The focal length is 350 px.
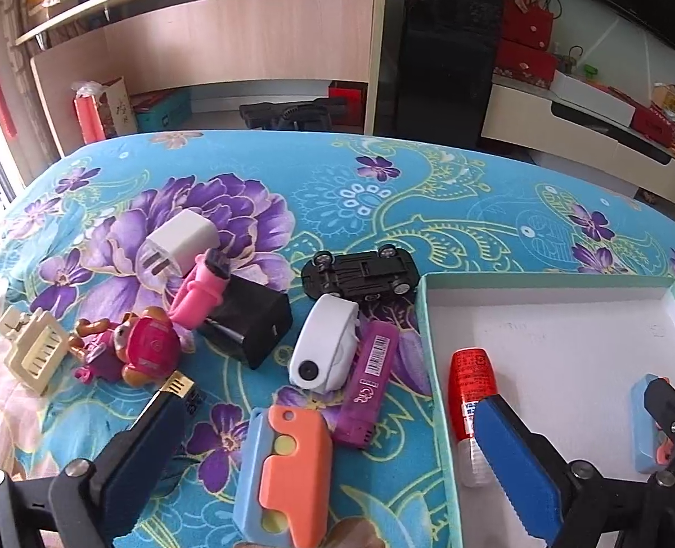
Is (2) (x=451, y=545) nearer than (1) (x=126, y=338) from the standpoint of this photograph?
Yes

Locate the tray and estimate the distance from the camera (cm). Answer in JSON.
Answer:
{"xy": [433, 369], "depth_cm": 16.4}

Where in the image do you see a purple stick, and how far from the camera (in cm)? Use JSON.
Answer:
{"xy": [370, 380], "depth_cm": 18.1}

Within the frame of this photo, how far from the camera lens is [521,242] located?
0.909ft

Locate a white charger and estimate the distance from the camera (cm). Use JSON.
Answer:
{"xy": [177, 246], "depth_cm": 22.8}

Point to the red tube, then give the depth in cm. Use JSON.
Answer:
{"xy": [472, 392], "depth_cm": 16.3}

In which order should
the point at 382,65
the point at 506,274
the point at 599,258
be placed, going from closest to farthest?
the point at 506,274, the point at 599,258, the point at 382,65

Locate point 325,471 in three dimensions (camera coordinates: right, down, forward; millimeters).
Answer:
(-5, 90, 138)

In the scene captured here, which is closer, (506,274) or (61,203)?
(506,274)

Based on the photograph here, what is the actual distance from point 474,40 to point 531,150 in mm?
631

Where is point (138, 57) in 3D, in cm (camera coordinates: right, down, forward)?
(-88.1, -99.7, 114.1)

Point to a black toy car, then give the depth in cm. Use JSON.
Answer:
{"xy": [360, 270], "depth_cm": 22.0}

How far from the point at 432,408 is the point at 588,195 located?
1.157 feet

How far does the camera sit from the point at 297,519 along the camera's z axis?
0.12 m

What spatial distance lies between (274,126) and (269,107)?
0.555ft

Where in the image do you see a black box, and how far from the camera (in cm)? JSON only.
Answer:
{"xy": [247, 324], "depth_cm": 17.9}

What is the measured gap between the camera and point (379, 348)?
0.641ft

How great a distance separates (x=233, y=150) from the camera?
364 mm

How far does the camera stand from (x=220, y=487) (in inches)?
5.54

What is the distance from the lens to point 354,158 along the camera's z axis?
345mm

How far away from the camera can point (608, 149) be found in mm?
1076

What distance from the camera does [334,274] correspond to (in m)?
0.22

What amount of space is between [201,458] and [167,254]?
14.6 cm
